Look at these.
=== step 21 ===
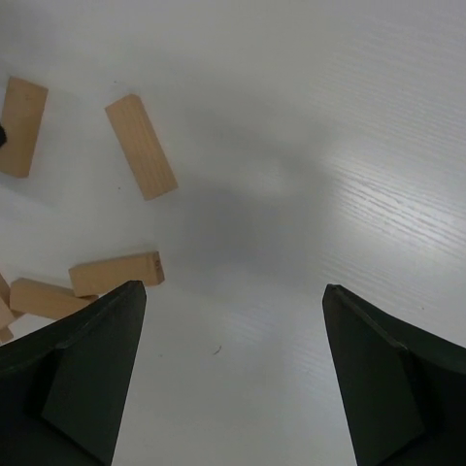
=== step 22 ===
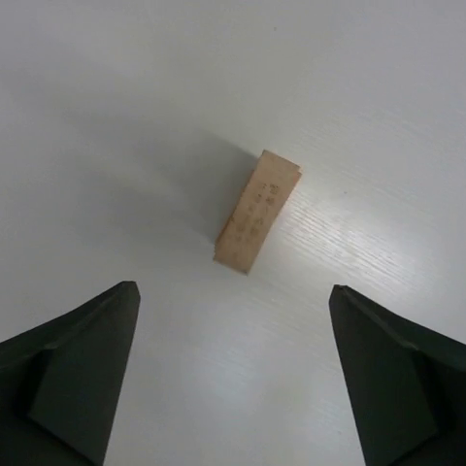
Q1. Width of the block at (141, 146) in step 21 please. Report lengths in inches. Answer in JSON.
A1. {"answer_in": 1.1}

